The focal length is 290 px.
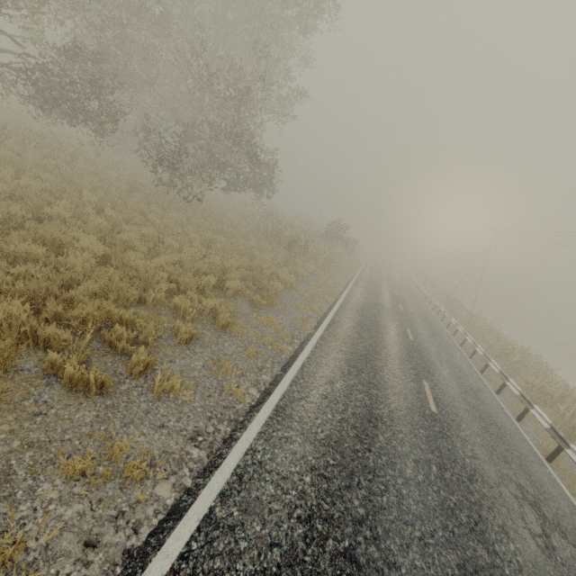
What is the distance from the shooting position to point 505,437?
8234 millimetres

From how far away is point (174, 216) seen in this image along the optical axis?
532 inches

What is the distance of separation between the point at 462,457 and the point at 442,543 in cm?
269

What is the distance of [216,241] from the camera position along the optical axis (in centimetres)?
1267

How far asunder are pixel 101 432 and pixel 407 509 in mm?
4406

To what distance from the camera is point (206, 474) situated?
358 centimetres

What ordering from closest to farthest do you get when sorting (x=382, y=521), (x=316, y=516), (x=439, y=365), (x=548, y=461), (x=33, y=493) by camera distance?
(x=33, y=493)
(x=316, y=516)
(x=382, y=521)
(x=548, y=461)
(x=439, y=365)

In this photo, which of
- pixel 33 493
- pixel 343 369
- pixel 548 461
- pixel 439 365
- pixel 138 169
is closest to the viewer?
pixel 33 493

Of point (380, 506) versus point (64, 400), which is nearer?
point (64, 400)

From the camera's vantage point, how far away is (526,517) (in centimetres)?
538

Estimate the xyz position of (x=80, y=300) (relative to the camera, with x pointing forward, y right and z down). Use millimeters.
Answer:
(5461, -3934, 230)

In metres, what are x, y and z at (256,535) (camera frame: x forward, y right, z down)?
(3.12, -0.34, 2.69)

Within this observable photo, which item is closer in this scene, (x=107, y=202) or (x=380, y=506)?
(x=380, y=506)

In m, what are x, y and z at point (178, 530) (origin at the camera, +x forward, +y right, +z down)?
(2.90, -1.10, 2.44)

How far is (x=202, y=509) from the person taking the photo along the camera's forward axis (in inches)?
124

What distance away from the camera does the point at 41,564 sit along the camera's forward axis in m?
2.40

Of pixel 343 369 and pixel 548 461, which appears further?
pixel 548 461

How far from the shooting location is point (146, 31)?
13.9 metres

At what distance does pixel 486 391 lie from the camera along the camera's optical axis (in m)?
11.5

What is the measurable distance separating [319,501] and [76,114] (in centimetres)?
1778

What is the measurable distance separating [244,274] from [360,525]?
28.2ft

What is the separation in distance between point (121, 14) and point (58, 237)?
13.6m

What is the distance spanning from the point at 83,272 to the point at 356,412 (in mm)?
6522
